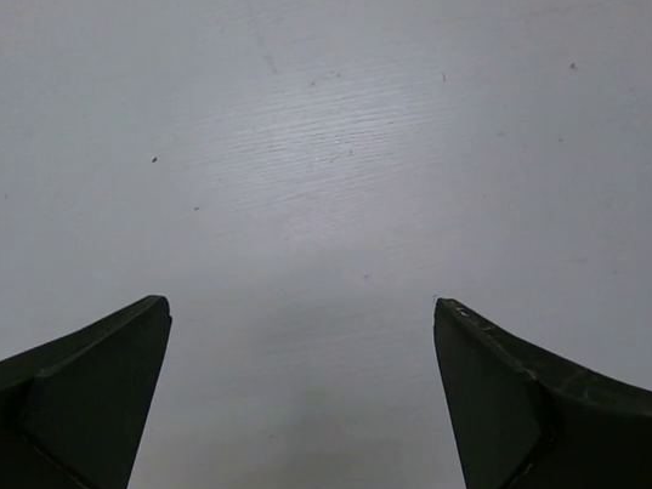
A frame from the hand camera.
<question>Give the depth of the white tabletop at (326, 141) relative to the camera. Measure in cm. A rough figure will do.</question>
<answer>33</answer>
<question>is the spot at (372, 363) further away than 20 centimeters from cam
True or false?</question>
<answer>True.</answer>
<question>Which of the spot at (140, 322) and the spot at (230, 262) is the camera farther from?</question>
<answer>spot at (230, 262)</answer>
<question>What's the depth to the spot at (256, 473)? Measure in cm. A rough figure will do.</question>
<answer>31</answer>
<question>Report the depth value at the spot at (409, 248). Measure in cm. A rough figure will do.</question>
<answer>32</answer>
